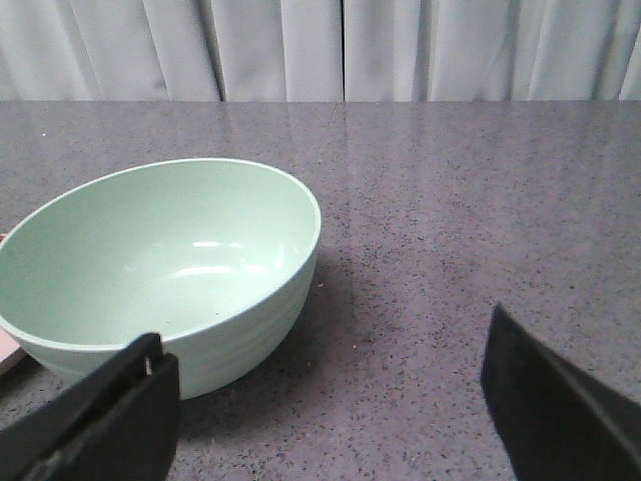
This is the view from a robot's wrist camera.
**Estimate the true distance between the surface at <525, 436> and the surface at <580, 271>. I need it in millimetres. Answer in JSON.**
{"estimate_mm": 351}

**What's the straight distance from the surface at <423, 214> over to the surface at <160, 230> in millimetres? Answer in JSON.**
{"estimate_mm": 246}

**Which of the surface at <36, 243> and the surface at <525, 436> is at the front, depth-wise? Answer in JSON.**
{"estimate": "surface at <525, 436>"}

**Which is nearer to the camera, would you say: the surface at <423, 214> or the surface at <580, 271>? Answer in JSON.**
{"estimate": "surface at <580, 271>"}

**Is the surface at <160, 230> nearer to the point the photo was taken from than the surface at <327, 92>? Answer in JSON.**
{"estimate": true}

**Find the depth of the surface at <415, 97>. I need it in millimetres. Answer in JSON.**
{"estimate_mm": 743}

